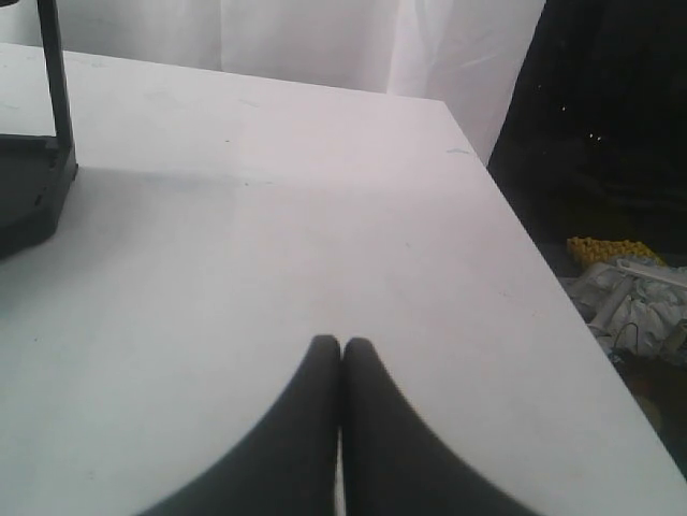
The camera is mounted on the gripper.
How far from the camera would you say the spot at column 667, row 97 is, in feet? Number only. 4
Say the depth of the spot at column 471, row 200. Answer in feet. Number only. 2
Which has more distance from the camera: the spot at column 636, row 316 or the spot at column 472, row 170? spot at column 636, row 316
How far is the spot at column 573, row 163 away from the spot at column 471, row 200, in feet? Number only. 3
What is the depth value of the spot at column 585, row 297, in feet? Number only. 4
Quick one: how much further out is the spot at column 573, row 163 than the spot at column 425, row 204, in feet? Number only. 3
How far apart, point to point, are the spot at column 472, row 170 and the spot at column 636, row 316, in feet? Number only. 3
